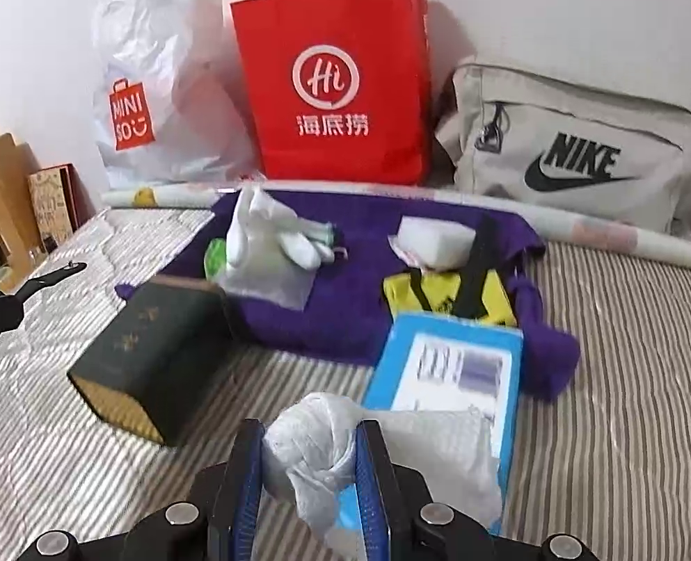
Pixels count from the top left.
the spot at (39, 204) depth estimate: 33.7 in
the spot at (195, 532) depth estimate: 2.6 in
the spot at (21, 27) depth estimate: 24.2 in
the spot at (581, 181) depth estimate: 17.1 in
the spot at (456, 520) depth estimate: 2.8 in
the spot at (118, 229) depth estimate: 22.1 in
